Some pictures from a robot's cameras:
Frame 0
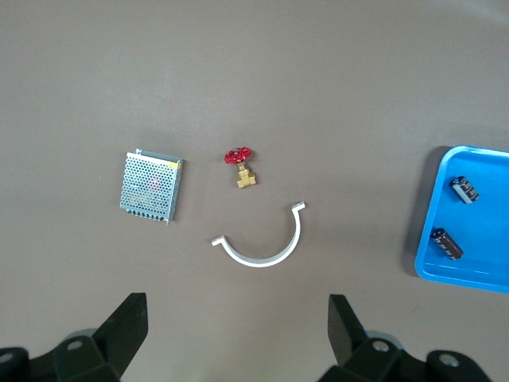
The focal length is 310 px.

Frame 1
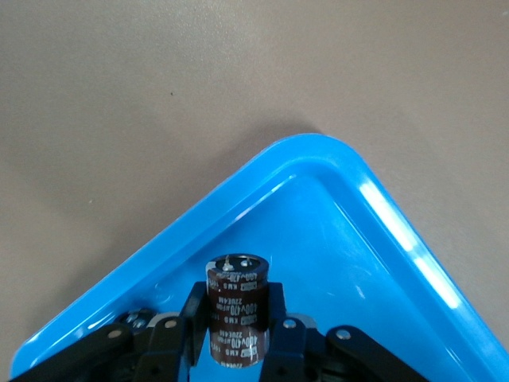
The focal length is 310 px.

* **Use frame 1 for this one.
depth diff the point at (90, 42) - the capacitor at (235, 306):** 2.2 in
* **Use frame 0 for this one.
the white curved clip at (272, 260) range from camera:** 24.3 in
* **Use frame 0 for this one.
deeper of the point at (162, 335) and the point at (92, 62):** the point at (162, 335)
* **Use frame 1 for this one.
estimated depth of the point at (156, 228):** 8.0 in
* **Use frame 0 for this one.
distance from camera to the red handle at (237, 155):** 22.2 in
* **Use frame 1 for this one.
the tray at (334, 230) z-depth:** 7.5 in
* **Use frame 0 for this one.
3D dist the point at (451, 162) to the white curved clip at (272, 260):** 15.4 in
